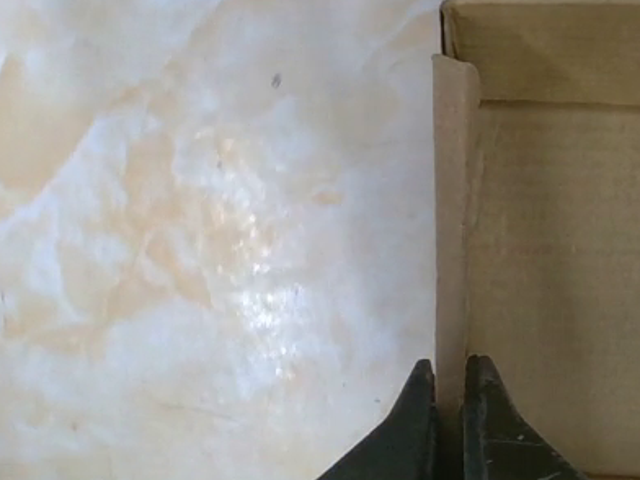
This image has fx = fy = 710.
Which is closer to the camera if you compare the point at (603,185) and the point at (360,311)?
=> the point at (603,185)
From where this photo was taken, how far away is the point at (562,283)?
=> 15.6 cm
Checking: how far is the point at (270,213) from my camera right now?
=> 18.0 cm
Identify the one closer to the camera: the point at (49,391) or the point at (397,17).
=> the point at (397,17)
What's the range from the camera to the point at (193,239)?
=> 18.7 cm
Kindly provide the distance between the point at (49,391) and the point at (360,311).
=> 9.4 cm
